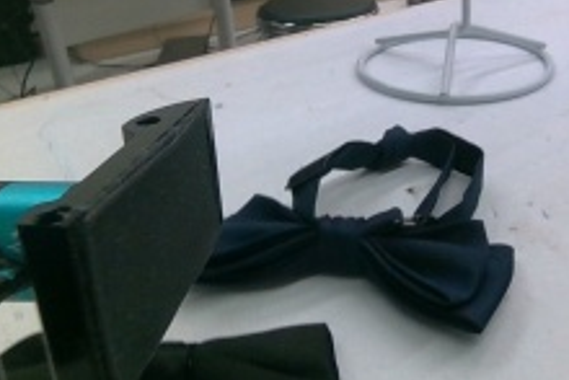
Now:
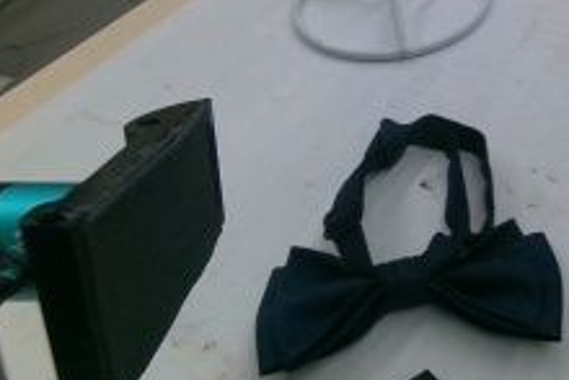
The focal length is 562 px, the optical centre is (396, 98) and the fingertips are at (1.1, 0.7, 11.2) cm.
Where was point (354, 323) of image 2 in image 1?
[271, 256]
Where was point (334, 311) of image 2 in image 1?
[253, 237]
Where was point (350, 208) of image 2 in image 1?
[318, 164]
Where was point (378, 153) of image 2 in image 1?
[376, 149]
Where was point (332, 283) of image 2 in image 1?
[271, 221]
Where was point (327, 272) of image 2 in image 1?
[272, 215]
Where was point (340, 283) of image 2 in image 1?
[278, 223]
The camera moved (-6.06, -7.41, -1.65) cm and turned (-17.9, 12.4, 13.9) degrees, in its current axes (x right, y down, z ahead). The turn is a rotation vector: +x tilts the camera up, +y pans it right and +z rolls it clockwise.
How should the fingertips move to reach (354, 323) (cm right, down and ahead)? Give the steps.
In image 1: (271, 256)
Lens distortion: small
Without the rotation = (271, 256) rotated by (17.9, -12.4, -13.9) degrees = (167, 123)
Parallax in y = 123 - 323 = -200 px
Pixels from centre = 123 - 98 = 25 px
Depth = (focal length * move down - pixels from centre * move ahead) / parallax = (562 * (-7.41) - 25 * (-1.65)) / (-200) = (-4164.42 - (-41.25)) / (-200) = -4123.17 / (-200) = 20.6 cm
Right of the camera = (x - centre x) * depth / focal length = (354 - 396) * 20.6 / 562 = -1.5 cm
Down from the camera = (y - centre y) * depth / focal length = (323 - 98) * 20.6 / 562 = 8.2 cm
From the fingertips = (right, down, depth) - fingertips = (-1.5, 8.2, 20.6) - (1.1, 0.7, 11.2) = (-2.6, 7.5, 9.4) cm
Between the fingers? no
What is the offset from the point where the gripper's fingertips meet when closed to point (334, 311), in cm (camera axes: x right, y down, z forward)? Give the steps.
In image 1: (253, 237)
Lens distortion: small
Without the rotation = (253, 237) rotated by (17.9, -12.4, -13.9) degrees = (141, 110)
Parallax in y = 110 - 311 = -201 px
Pixels from centre = 110 - 98 = 12 px
Depth = (focal length * move down - pixels from centre * move ahead) / parallax = (562 * (-7.41) - 12 * (-1.65)) / (-201) = (-4164.42 - (-19.8)) / (-201) = -4144.62 / (-201) = 20.6 cm
Right of the camera = (x - centre x) * depth / focal length = (334 - 396) * 20.6 / 562 = -2.3 cm
Down from the camera = (y - centre y) * depth / focal length = (311 - 98) * 20.6 / 562 = 7.8 cm
From the fingertips = (right, down, depth) - fingertips = (-2.3, 7.8, 20.6) - (1.1, 0.7, 11.2) = (-3.4, 7.1, 9.4) cm
Between the fingers? no
